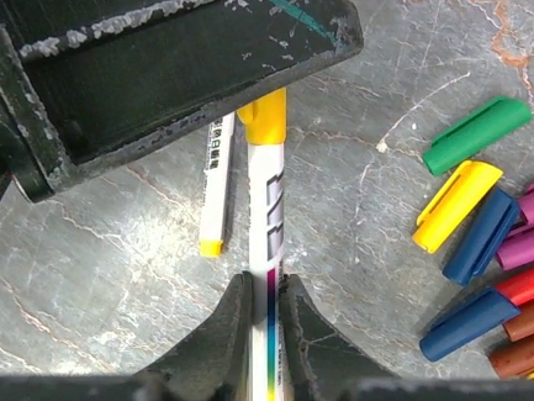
the green pen cap at x=505, y=114 along-axis offset from fingertips (mm)	69
fingertips → the yellow cap at x=472, y=179 (mm)	96
L/R of the green pen cap at x=505, y=114 w.r.t. gripper	right
